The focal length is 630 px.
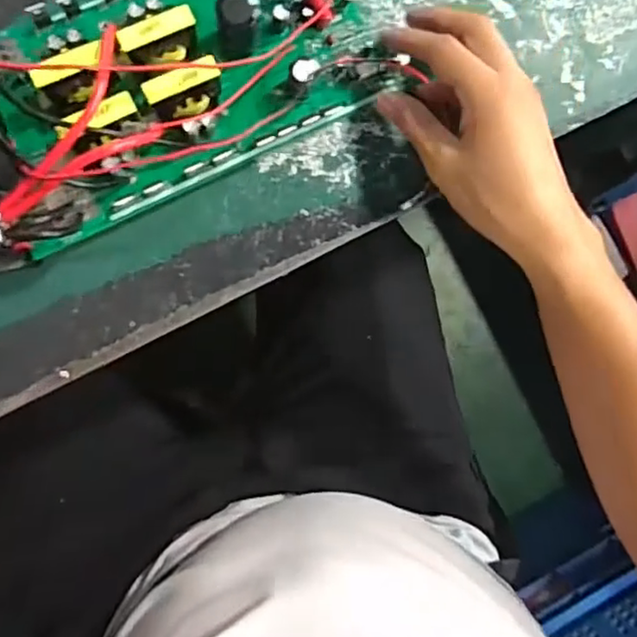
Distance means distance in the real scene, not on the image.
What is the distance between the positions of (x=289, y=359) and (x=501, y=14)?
0.33 metres

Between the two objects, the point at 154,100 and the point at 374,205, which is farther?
the point at 374,205

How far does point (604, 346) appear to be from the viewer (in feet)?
1.10

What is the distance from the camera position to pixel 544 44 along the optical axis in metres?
0.38

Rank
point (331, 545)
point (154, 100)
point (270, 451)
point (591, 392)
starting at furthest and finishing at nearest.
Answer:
point (270, 451) > point (331, 545) > point (591, 392) > point (154, 100)

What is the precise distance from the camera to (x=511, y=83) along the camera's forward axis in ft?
1.01

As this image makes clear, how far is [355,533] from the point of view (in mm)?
427

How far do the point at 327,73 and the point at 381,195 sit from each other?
0.08 meters

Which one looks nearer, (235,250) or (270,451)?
(235,250)

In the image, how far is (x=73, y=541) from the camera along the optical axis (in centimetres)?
56.6

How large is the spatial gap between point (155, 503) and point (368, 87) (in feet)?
1.35

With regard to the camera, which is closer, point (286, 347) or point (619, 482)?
point (619, 482)

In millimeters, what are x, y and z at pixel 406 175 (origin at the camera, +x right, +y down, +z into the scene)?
(54, -89, 377)

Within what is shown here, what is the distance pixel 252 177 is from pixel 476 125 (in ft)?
0.45

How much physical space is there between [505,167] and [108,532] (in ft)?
1.48

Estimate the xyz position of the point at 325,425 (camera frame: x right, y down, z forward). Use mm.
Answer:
(6, 80, 540)

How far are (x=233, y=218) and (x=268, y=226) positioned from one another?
0.02 metres

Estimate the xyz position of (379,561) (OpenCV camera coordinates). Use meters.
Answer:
(0.036, 0.134, 0.403)

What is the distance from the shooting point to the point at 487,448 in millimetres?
1121

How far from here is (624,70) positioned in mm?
380

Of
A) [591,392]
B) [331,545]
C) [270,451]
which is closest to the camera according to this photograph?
[591,392]

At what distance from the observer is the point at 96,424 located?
0.58m

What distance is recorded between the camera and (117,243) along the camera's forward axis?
0.37 m
